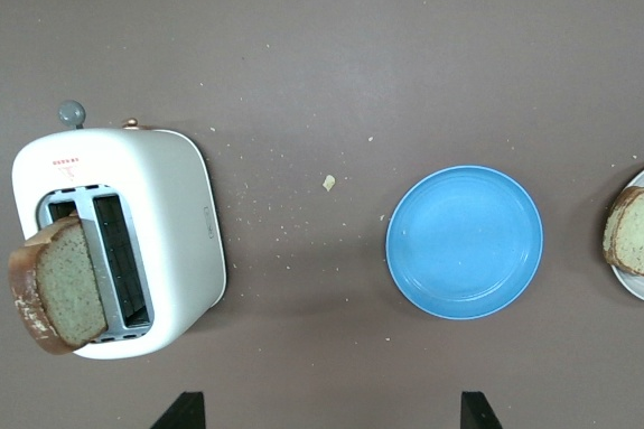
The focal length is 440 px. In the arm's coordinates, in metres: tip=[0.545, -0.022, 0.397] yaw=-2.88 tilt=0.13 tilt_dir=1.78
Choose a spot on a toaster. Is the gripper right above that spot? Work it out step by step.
Toaster: at (169, 222)
Where the gripper would land: (355, 216)
Gap right in the image ≈ -0.177 m
Gap up in the image ≈ 0.023 m
Image right, in the arm's axes = (cos(yaw), sin(yaw)) = (cos(-2.88), sin(-2.88)) = (-0.966, -0.259)
Image up, in the arm's axes = (-sin(yaw), cos(yaw)) = (0.259, -0.966)
Move = gap right × image right + gap up × image up = -0.177 × (-0.966, -0.259) + 0.023 × (0.259, -0.966) = (0.177, 0.024) m
New position = tip + move = (0.545, -0.022) + (0.177, 0.024) = (0.722, 0.002) m
Distance to move = √(0.177² + 0.024²) = 0.179 m
Lined up (within 0.02 m)? 0.179 ≥ 0.02, so no
